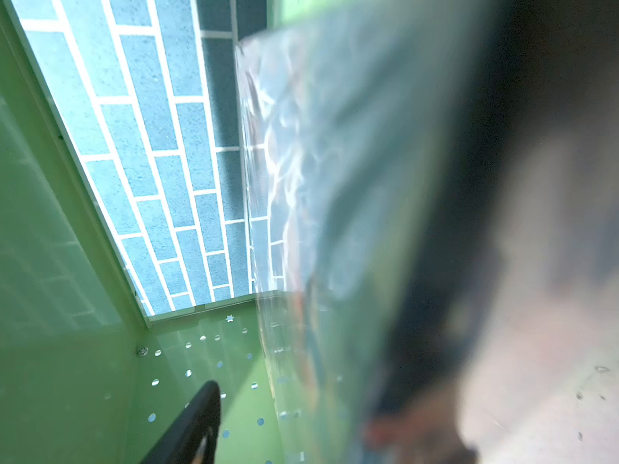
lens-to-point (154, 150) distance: 345 mm
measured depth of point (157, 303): 507 mm
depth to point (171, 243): 438 mm
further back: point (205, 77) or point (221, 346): Point (205, 77)
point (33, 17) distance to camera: 241 mm
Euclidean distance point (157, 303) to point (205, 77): 406 mm
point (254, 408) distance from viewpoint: 227 mm
